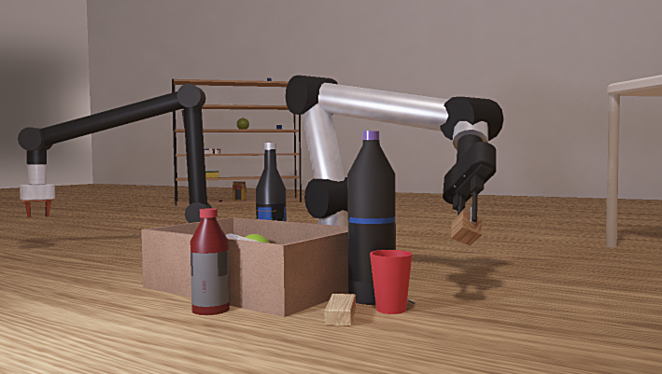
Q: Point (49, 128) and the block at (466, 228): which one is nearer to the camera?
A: the block at (466, 228)
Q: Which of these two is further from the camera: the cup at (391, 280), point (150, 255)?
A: point (150, 255)
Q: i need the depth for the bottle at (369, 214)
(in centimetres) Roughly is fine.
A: 97 cm
